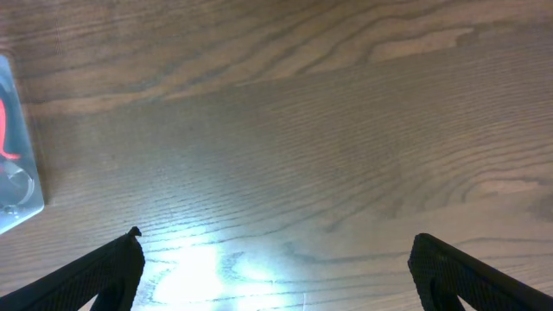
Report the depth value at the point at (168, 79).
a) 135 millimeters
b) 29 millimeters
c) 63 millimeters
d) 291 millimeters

d

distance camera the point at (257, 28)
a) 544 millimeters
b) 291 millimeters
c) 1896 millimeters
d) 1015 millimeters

b

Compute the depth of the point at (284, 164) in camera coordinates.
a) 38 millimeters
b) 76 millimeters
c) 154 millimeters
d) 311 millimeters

d

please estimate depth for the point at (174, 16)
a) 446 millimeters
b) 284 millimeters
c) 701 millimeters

b

